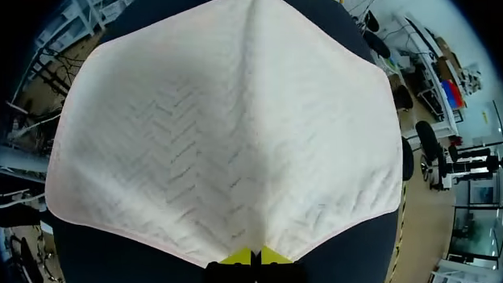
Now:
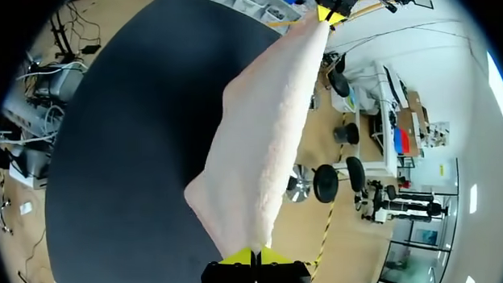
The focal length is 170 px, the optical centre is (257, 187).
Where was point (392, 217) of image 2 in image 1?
[457, 180]
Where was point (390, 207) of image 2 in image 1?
[454, 170]
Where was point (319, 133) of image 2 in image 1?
hidden
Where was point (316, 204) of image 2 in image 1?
hidden
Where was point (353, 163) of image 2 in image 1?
[423, 128]
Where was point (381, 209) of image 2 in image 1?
[447, 174]
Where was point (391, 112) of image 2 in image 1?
[433, 64]
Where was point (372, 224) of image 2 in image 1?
[439, 193]
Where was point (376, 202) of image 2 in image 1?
[441, 168]
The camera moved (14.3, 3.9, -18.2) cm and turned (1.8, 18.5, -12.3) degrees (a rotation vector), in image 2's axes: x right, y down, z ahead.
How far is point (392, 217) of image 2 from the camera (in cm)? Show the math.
Match in image 1: (457, 180)
Lens distortion: too large to triangulate
Depth by eye ≈ 211.0 cm
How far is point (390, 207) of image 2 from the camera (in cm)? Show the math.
Match in image 1: (454, 170)
Lens distortion: too large to triangulate
Depth by eye ≈ 208.3 cm
